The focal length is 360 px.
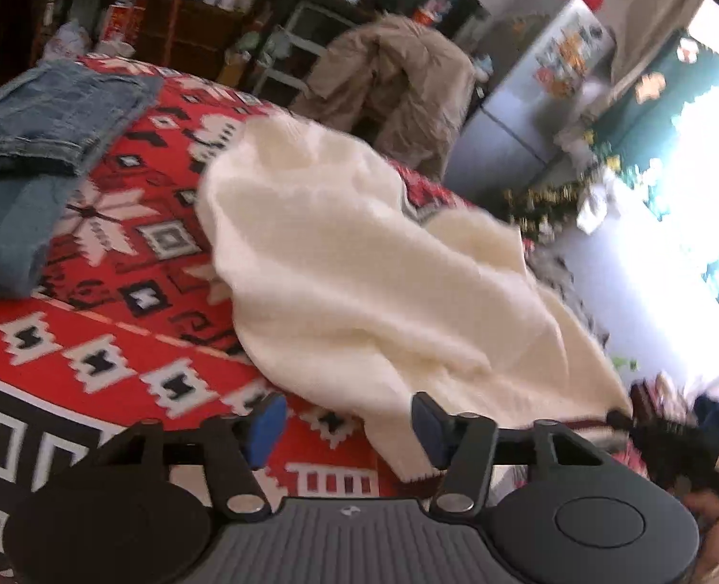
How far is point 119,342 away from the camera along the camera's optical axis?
0.149m

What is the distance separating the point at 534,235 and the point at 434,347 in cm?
153.8

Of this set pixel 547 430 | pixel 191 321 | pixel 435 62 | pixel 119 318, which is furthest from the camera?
pixel 435 62

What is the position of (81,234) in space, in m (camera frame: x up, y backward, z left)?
(0.040, -0.170, 0.174)

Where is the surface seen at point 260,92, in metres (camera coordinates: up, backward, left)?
(1.067, -1.614, 0.516)

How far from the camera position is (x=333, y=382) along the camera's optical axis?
0.175 m

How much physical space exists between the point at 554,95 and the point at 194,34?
1.669 metres

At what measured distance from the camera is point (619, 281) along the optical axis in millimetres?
1147

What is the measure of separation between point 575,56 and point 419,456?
1814mm

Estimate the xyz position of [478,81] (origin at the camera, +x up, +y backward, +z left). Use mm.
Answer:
(967, -1341, -540)

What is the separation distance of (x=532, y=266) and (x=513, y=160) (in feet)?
4.250

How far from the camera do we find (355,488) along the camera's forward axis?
17.0 cm

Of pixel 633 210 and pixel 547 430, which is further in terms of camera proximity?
pixel 633 210

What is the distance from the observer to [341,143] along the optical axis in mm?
303

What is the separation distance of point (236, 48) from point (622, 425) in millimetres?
1777

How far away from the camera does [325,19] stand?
4.468 ft

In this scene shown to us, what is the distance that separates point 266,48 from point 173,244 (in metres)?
1.531

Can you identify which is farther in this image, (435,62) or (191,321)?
(435,62)

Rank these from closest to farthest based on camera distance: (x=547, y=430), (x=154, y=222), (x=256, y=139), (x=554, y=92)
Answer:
1. (x=547, y=430)
2. (x=154, y=222)
3. (x=256, y=139)
4. (x=554, y=92)

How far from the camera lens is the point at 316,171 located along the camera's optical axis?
0.285 meters

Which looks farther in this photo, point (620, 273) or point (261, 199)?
point (620, 273)

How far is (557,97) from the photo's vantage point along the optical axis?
4.302ft

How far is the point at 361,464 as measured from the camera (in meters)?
0.183
